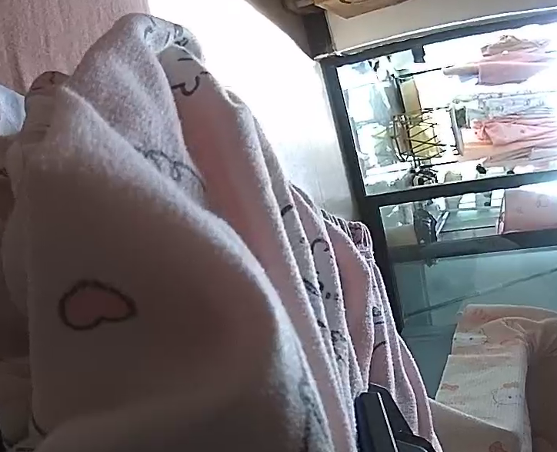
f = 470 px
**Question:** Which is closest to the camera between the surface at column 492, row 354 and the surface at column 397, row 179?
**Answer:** the surface at column 492, row 354

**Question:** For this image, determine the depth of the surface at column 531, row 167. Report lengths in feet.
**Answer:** roughly 5.8 ft

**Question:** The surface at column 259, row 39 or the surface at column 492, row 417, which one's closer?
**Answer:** the surface at column 492, row 417

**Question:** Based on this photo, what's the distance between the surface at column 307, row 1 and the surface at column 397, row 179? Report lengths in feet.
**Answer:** roughly 2.9 ft

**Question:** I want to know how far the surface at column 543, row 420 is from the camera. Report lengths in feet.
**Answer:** roughly 4.7 ft

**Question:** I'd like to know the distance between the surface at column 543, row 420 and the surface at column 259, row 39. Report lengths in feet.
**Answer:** roughly 5.5 ft

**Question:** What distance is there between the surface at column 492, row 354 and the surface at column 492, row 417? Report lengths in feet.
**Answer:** roughly 1.3 ft

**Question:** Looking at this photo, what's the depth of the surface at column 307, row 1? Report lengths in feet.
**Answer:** roughly 5.2 ft

